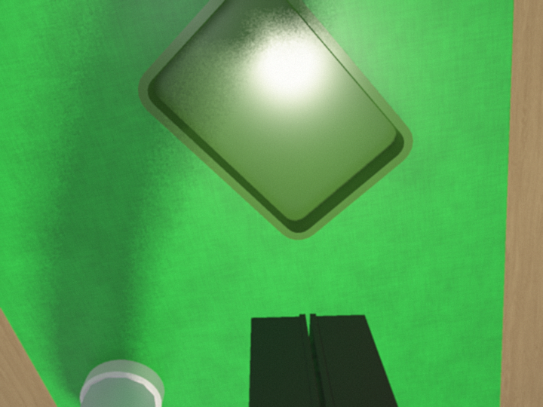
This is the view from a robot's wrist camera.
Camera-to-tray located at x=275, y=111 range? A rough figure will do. 376 millimetres
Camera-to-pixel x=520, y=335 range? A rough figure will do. 1318 millimetres
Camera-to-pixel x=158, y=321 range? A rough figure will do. 470 millimetres
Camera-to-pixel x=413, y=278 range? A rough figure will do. 458 millimetres
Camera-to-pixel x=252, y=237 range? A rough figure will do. 431 millimetres
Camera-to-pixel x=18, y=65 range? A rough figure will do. 357 millimetres
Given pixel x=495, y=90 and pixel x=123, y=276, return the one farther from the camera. pixel x=123, y=276
